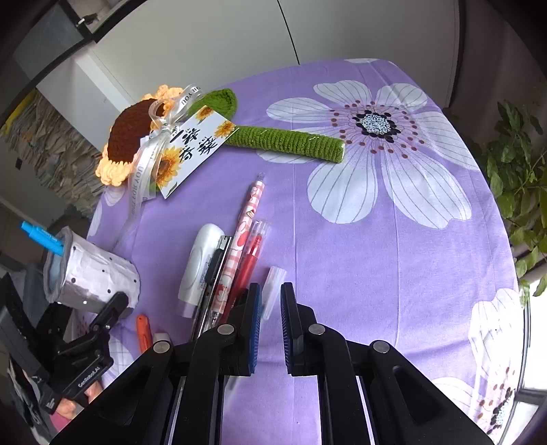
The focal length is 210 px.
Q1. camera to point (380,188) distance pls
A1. 15.9 centimeters

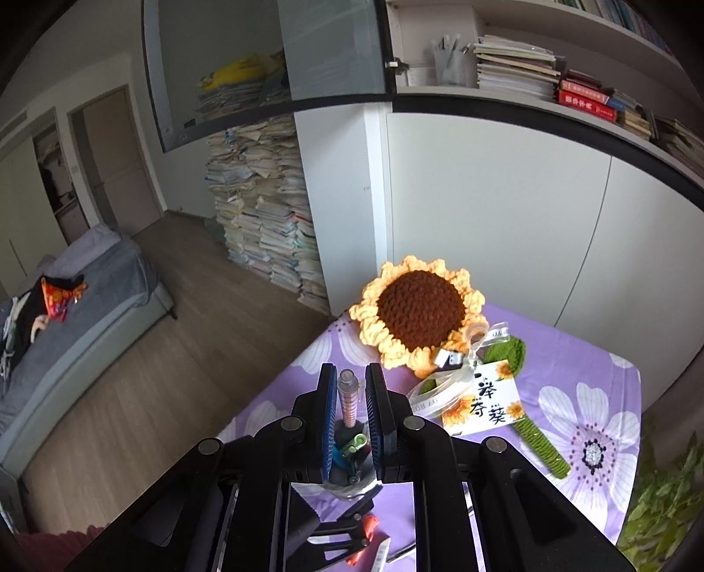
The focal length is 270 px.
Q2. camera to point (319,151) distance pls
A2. 64.6 centimeters

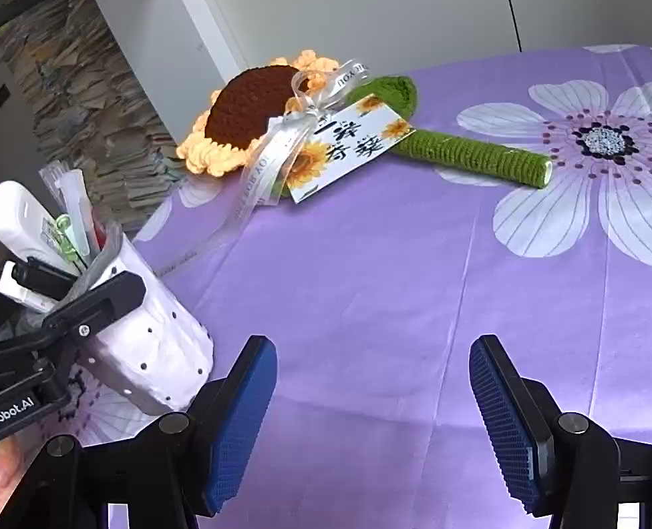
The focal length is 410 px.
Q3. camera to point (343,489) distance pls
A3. 17.0 centimeters

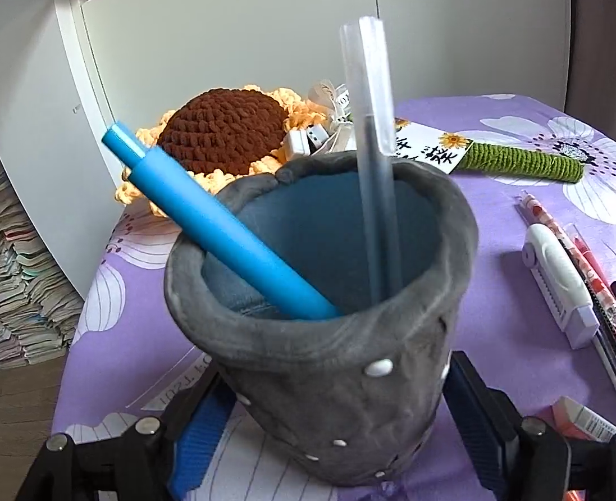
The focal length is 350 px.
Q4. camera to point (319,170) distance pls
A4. 9.9 centimeters

